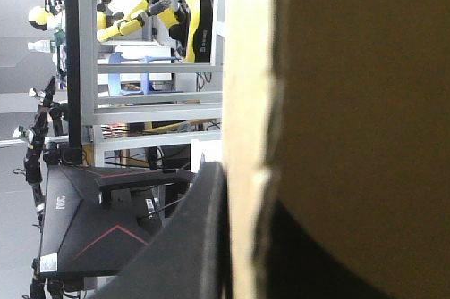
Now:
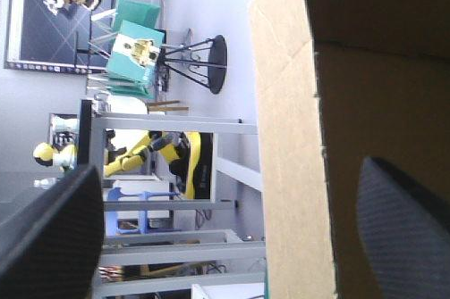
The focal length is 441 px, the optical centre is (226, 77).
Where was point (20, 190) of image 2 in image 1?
[22, 55]
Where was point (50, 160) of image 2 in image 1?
[45, 24]
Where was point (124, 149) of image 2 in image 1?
[122, 14]
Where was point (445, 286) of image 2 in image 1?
on the gripper
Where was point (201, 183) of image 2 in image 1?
[202, 47]
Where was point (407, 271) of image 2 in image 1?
on the gripper
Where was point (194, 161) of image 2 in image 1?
[194, 25]
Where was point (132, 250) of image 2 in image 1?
[135, 109]
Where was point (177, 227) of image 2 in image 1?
[179, 88]
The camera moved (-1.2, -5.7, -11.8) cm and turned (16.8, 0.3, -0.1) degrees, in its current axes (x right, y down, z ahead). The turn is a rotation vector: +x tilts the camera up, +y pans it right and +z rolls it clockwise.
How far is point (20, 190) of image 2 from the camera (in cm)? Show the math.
Same point in image 1: (22, 55)
Lens distortion: small
Corrected for the turn = (22, 55) rotated by (-16.8, -0.3, 0.1) degrees = (13, 186)
Shift in x = 13 - 20 = -7 px, too small to triangulate
Estimated depth: about 540.1 cm
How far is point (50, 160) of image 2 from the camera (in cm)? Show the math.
Same point in image 1: (45, 24)
Lens distortion: small
Corrected for the turn = (45, 24) rotated by (-16.8, -0.3, 0.1) degrees = (41, 154)
Shift in x = 41 - 50 = -9 px, too small to triangulate
Estimated depth: about 326.6 cm
